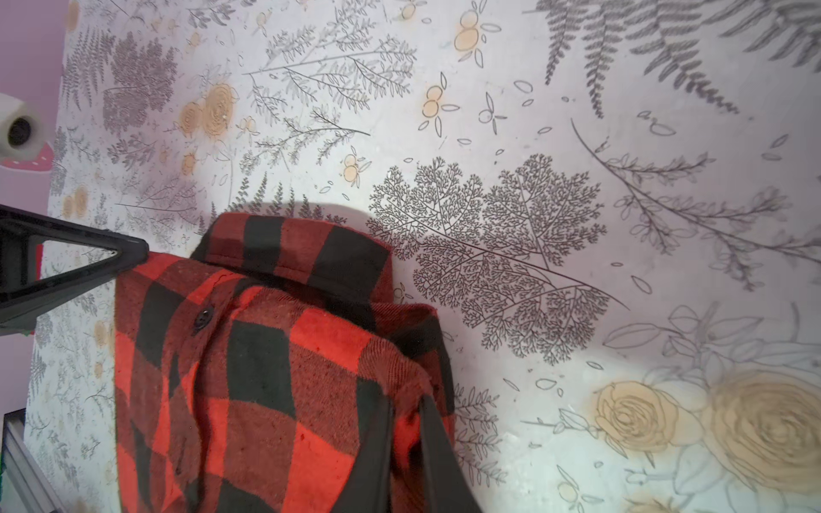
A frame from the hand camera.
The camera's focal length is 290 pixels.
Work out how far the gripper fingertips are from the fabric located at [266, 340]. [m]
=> 0.066 metres
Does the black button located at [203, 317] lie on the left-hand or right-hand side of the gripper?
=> left
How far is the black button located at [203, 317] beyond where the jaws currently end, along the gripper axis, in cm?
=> 5.0 centimetres
